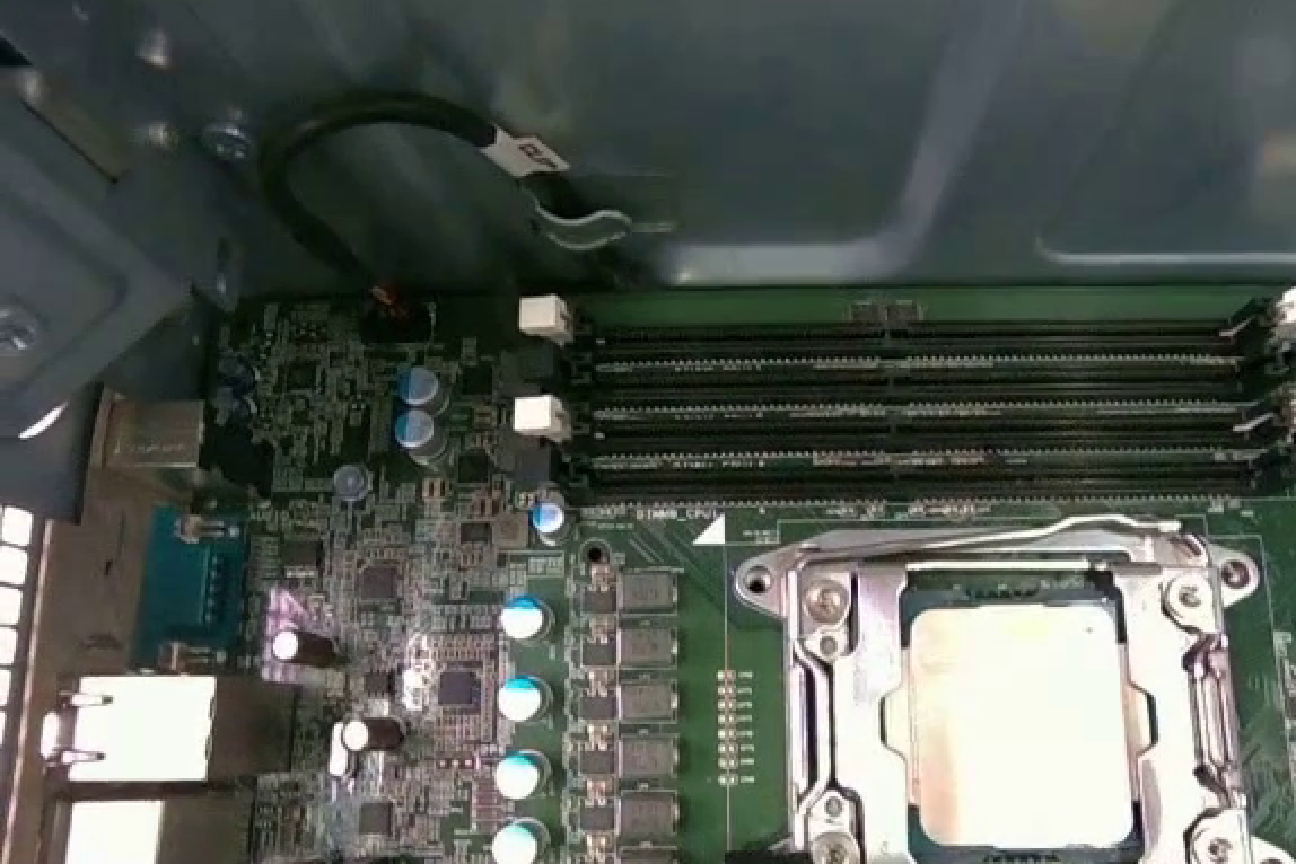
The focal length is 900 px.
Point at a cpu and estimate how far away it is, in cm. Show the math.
Location: (1017, 725)
Edge pixels: (1013, 602), (1021, 848)
Apparent size = sqrt((1021 - 1013)^2 + (848 - 602)^2) = 246 px
Physical size: about 4.4 cm
Distance = focal length * physical size / apparent size = 900 * 4.4 / 246 = 16.1 cm
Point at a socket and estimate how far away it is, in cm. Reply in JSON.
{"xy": [1220, 732], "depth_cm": 16.5}
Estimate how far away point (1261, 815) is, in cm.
16.7
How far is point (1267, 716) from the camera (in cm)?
17.0
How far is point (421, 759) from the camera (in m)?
0.170
